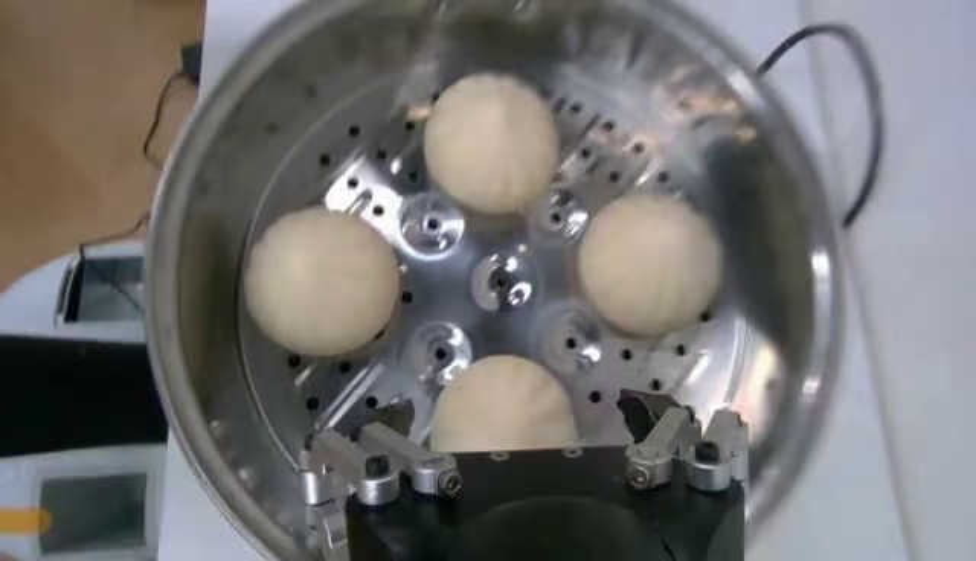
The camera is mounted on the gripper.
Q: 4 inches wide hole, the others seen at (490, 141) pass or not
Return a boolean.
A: true
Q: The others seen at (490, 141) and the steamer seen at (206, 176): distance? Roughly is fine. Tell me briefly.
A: I get 5 inches.
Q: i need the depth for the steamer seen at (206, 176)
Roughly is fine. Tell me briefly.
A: The camera is 9 inches from the steamer seen at (206, 176).
